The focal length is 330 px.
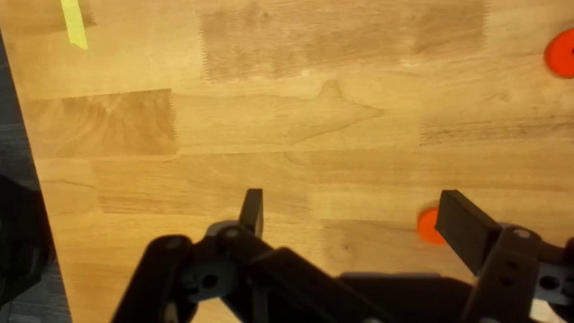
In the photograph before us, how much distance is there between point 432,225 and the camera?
329mm

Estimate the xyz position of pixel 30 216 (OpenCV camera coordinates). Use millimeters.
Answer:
(-1097, 224, 1400)

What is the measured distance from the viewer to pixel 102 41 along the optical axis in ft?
1.252

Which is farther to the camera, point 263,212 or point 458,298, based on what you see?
point 263,212

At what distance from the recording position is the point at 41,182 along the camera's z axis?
455 mm

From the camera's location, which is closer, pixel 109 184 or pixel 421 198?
pixel 421 198

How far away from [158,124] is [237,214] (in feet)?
0.466

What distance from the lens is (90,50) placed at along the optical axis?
0.388m

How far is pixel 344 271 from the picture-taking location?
1.215 feet

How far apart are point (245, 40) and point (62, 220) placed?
0.362m

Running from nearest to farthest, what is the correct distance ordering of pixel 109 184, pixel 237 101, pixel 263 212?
pixel 237 101, pixel 263 212, pixel 109 184

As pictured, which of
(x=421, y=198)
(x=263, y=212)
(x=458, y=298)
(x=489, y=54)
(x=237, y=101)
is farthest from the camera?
(x=263, y=212)

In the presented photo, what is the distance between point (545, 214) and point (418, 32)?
20.6 centimetres

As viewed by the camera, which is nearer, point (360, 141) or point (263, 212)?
point (360, 141)

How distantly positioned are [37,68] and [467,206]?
19.53 inches

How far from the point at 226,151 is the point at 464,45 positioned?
10.16 inches

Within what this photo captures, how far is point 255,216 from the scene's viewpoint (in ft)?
0.419

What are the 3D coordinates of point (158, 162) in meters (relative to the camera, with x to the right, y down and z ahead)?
(-0.158, -0.001, 0.400)

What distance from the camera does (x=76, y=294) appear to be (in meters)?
0.488

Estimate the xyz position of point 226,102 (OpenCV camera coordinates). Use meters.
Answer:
(-0.068, -0.067, 0.360)

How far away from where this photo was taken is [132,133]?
1.310ft

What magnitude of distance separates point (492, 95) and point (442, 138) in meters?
0.055

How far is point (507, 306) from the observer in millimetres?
74
